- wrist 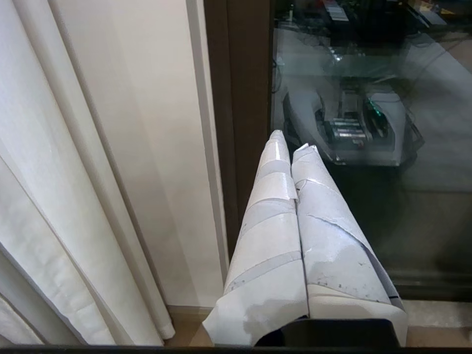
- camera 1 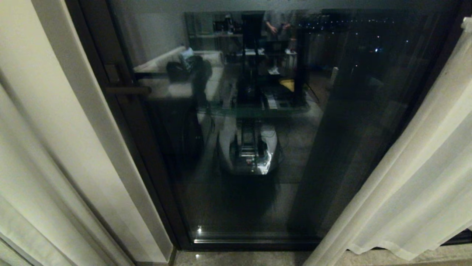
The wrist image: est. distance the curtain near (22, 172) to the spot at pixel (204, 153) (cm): 26
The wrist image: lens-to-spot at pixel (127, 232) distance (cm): 62
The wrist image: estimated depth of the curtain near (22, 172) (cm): 43
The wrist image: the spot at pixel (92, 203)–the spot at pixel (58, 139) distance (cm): 12
